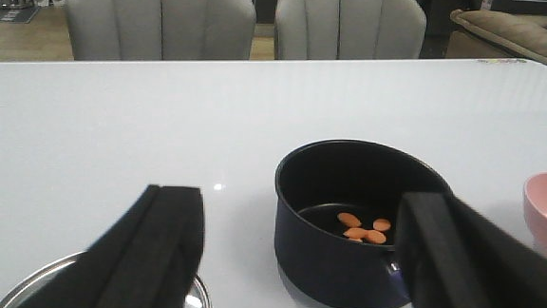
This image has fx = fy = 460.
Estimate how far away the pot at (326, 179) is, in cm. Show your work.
Actual size ≈ 17.1 cm
Edge pixels: (317, 301), (377, 144)
Size in pixels = √((377 - 317)² + (301 - 144)²) = 168 px
Depth = focal length · actual size / size in pixels = 460 · 17.1 / 168 = 46.8 cm
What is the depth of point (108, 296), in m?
0.07
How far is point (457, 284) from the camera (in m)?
0.08
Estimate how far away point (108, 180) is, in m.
0.55
